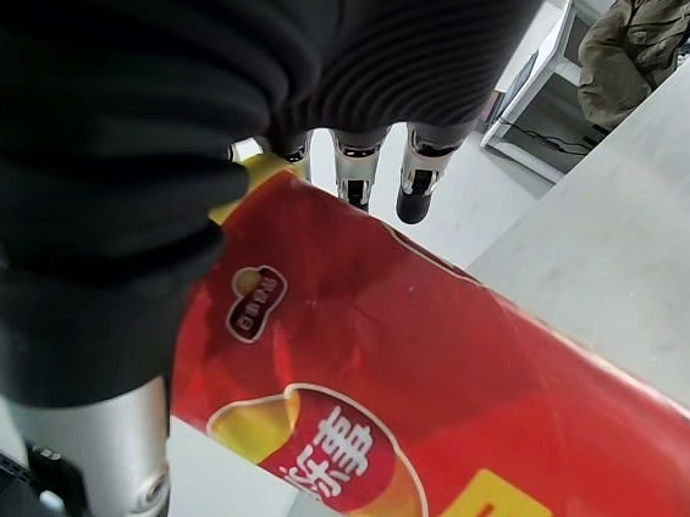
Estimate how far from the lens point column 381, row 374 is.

9.1 cm.

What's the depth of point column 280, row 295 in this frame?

Roughly 9.4 cm.

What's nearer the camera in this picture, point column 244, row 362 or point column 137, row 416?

Point column 137, row 416, I think.

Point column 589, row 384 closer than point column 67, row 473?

No

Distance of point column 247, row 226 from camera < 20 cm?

Yes

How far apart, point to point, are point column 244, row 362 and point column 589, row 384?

Looks like 8.8 cm.

